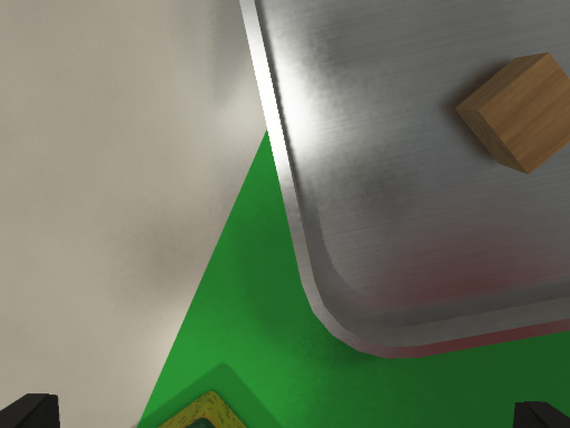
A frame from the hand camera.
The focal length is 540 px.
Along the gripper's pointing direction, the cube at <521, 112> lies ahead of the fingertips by 7.2 centimeters.
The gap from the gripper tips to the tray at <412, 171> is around 11.7 centimeters.
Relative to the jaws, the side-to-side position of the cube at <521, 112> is 7.4 centimeters right.
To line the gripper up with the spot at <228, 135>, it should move 2.2 centimeters left and 5.3 centimeters up.
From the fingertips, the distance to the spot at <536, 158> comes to 11.7 centimeters.
